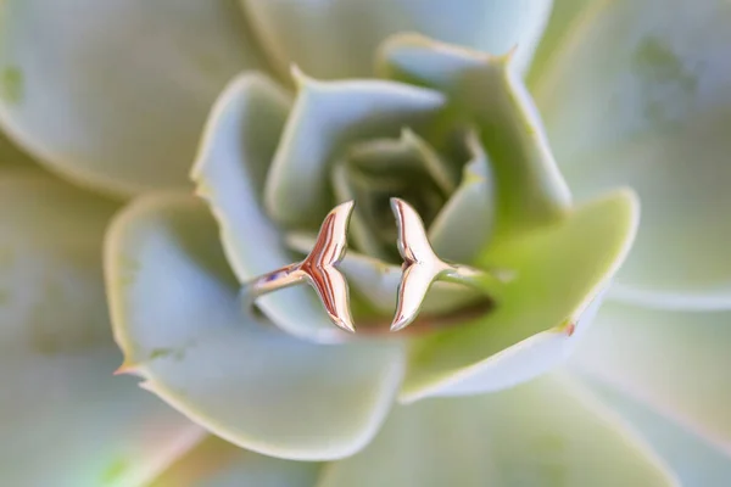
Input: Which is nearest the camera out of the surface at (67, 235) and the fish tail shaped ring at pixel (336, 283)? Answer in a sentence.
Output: In this photo, of the surface at (67, 235) and the fish tail shaped ring at pixel (336, 283), the one closer to the camera is the fish tail shaped ring at pixel (336, 283).
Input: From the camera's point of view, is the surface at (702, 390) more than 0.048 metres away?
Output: yes
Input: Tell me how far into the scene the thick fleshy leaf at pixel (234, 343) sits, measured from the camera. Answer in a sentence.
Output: The distance from the camera to the thick fleshy leaf at pixel (234, 343) is 0.113 metres.
